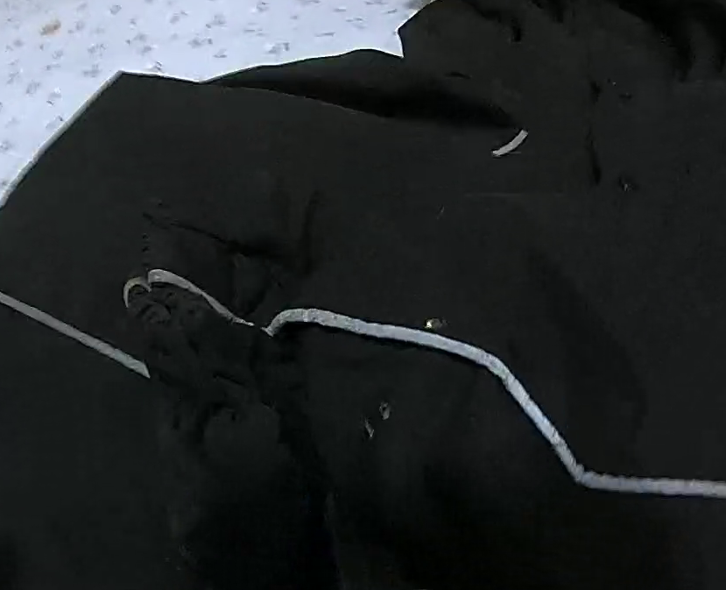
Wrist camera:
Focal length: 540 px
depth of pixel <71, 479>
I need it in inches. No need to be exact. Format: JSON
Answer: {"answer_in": 5}
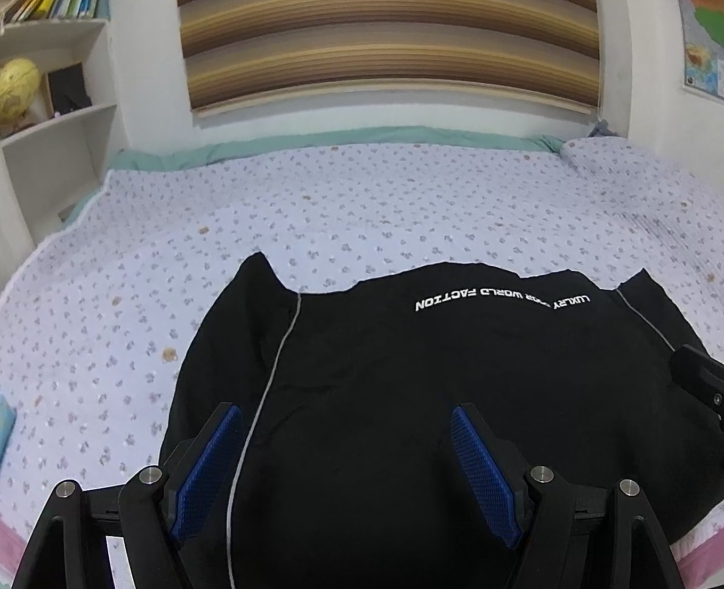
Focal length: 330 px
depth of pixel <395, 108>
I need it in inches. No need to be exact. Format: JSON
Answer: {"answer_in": 37}
